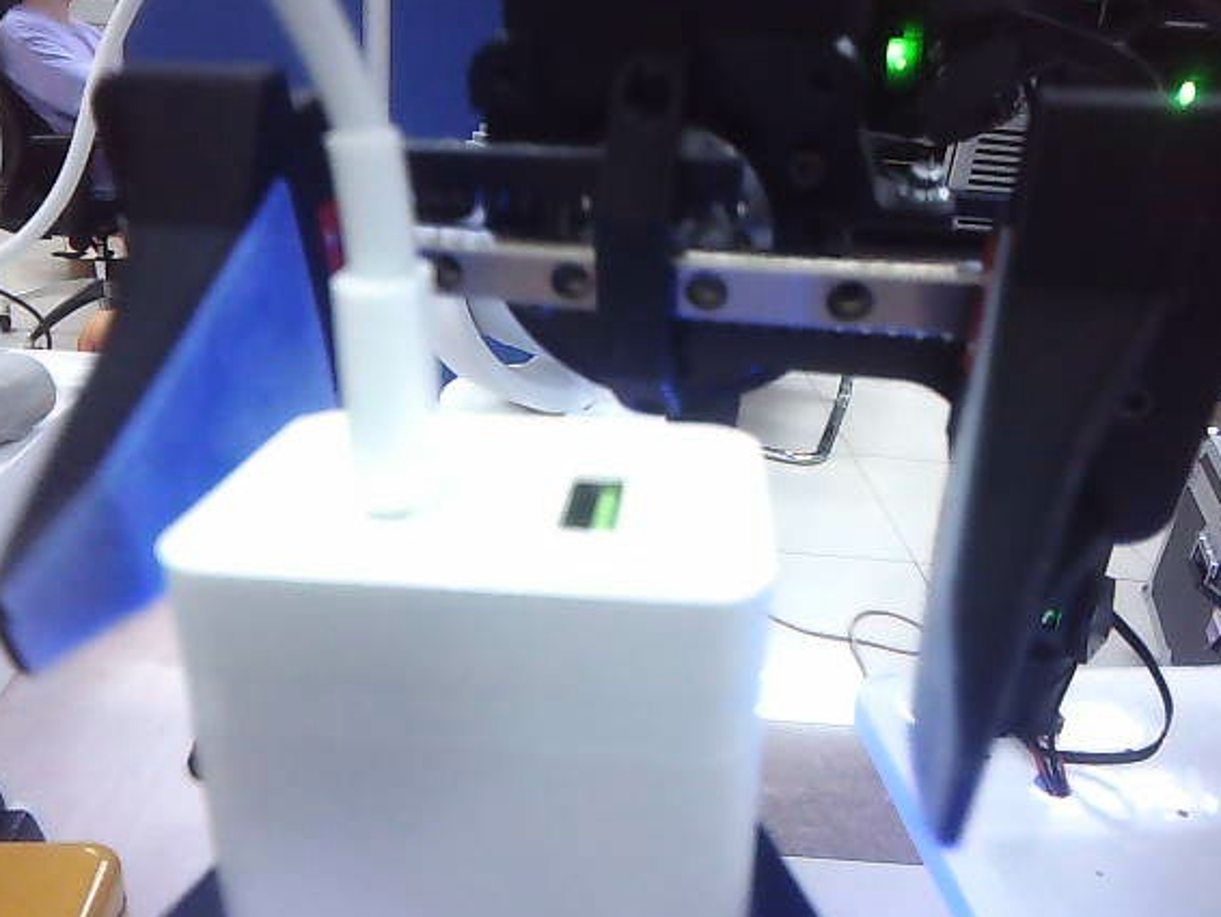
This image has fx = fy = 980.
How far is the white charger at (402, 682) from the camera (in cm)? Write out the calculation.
Real size ≈ 3.9 cm
Edges: (188, 682), (760, 682)
Size in the image = 760 − 188 = 572 px
Distance = focal length × real size / size in the image = 980 × 3.9 / 572 = 6.7 cm
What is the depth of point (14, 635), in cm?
8.5
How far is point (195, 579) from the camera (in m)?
0.065
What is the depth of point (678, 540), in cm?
6.8
